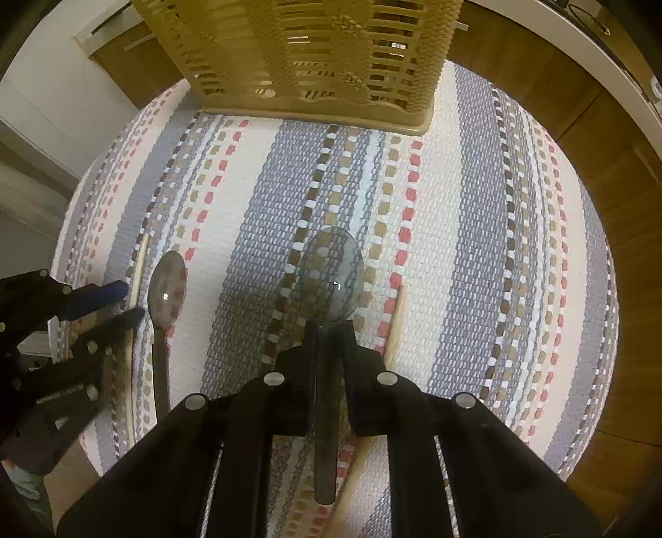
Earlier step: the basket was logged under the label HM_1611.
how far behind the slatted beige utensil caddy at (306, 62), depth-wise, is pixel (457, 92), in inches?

2 inches

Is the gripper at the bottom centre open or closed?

The gripper looks closed.

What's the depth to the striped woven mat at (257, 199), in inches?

6 inches

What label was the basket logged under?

HM_1611

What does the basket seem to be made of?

Yellowish plastic

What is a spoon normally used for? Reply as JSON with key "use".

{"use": "eating, stirring or scooping food"}

